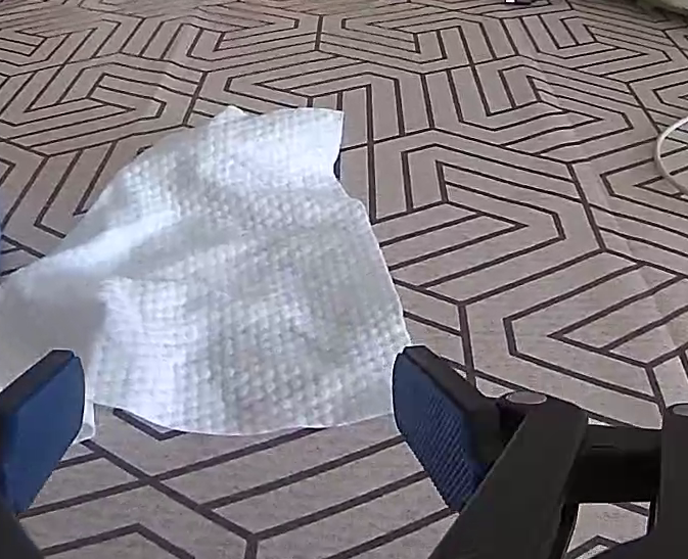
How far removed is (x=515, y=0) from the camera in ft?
1.532

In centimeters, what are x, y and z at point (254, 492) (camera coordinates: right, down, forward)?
(-2.1, 5.3, 18.2)

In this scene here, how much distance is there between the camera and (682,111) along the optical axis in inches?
13.79

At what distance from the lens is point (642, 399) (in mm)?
208

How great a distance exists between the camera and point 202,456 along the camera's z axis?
19.1cm

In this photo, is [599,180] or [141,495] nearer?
[141,495]

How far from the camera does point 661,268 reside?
0.254 m

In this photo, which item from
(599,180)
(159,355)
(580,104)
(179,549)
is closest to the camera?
(179,549)

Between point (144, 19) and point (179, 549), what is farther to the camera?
point (144, 19)

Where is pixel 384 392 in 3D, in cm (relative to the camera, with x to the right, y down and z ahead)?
(1.2, 3.1, 21.0)

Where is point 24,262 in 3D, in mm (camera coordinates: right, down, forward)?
(-112, -5, 251)

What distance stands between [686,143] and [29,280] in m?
0.284

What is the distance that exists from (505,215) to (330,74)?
0.143m

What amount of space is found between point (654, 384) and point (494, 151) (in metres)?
0.137

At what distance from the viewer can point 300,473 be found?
7.40 inches

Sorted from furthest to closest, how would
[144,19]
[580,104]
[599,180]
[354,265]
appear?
1. [144,19]
2. [580,104]
3. [599,180]
4. [354,265]

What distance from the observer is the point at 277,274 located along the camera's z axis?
0.808 ft

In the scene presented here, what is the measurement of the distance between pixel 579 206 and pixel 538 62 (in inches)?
5.43

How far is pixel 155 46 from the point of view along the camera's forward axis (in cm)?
40.3

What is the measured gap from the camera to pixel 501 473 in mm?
80

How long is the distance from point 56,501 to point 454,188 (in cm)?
18.7

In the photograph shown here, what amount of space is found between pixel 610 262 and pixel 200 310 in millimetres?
141
